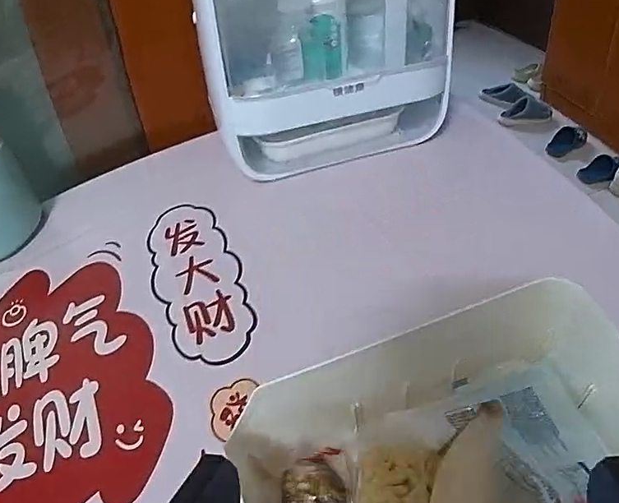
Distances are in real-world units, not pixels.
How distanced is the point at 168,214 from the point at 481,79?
2.16 meters

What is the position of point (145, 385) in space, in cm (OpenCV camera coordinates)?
(-13.7, 10.4, 39.1)

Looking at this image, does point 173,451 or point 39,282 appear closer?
point 173,451

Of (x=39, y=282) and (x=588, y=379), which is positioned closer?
(x=588, y=379)

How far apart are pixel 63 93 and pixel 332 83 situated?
0.37m

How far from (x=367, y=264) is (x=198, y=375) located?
0.584ft

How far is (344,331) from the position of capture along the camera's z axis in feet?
1.32

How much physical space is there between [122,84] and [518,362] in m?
0.57

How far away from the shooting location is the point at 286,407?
0.29 meters

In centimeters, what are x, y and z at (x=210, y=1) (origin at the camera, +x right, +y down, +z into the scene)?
(-9.7, -22.5, 41.1)

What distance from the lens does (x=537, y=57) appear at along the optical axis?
248.2cm

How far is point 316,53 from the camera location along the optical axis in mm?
492

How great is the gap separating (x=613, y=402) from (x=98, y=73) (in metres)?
0.66

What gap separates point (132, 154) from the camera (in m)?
0.68

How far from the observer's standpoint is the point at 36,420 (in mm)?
378

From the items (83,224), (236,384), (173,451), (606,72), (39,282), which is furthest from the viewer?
(606,72)

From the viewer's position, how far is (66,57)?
563 mm

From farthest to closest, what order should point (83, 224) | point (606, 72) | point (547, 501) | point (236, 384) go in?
point (606, 72) > point (83, 224) > point (236, 384) > point (547, 501)

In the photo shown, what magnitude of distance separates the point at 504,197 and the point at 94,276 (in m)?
0.43

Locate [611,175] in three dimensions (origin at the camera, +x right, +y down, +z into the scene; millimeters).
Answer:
(1090, -319, 1620)

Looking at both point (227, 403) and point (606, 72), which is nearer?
point (227, 403)

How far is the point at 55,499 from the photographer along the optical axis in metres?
0.33

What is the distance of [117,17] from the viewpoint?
0.54m
